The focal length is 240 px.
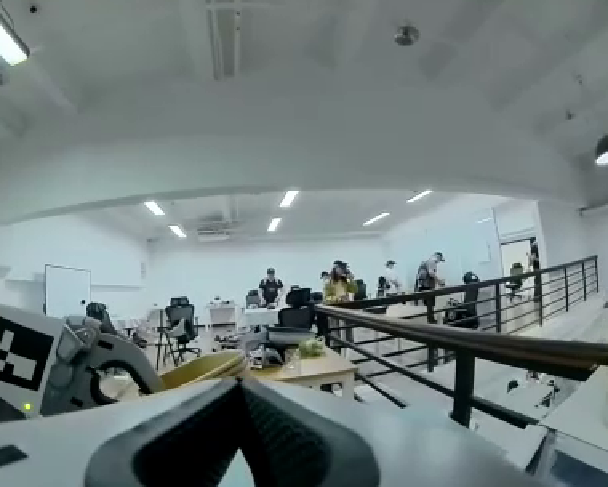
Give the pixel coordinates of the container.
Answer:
(205, 366)

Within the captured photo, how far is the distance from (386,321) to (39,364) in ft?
4.213

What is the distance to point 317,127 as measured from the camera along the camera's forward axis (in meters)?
2.337

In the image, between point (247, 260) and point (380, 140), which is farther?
point (247, 260)

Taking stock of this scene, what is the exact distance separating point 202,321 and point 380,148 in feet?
14.318

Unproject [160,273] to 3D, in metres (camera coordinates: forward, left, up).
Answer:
(4.412, 2.956, -0.609)

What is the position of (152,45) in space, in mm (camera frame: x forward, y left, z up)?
(1623, 1286, 1904)

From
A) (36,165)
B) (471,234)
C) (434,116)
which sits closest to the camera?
(36,165)

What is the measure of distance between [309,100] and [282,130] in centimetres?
48.1

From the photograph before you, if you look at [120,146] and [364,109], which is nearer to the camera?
[120,146]

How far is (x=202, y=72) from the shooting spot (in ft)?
6.647

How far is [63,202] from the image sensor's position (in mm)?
1617

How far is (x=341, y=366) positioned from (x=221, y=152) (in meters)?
1.978

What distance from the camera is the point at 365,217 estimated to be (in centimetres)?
513.0

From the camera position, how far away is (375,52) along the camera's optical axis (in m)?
2.338

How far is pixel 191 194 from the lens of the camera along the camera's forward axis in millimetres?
2069

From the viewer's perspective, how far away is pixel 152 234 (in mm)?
4390

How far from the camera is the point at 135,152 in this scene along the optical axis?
187.4 cm
